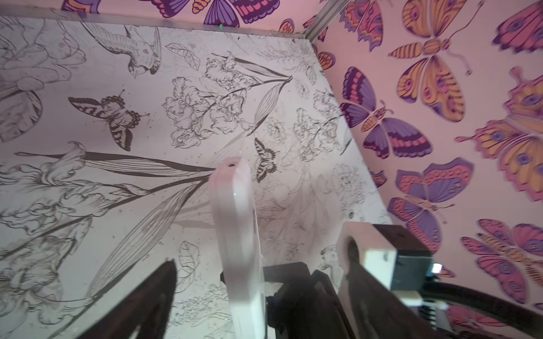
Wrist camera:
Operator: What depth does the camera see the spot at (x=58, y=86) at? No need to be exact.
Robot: 261 mm.
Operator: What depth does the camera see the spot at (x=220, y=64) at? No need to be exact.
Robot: 415 mm.
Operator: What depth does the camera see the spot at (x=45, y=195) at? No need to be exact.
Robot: 227 mm.
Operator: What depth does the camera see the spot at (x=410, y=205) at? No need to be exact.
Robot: 600 mm.
